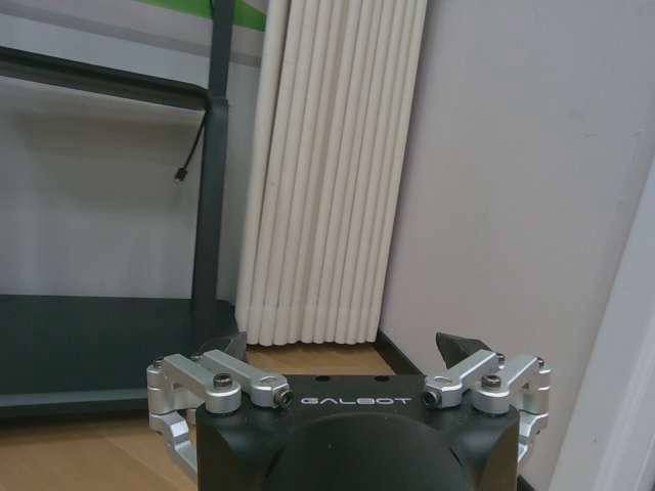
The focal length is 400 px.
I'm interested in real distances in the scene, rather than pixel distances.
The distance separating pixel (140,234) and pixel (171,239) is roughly 2.9 inches.
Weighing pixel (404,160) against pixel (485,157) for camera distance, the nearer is pixel (485,157).
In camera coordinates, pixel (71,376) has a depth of 25.6 inches.
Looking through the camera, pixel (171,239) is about 40.6 inches away.
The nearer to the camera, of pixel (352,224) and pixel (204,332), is pixel (204,332).
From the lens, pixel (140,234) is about 39.7 inches away.
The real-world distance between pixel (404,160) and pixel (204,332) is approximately 25.3 inches.
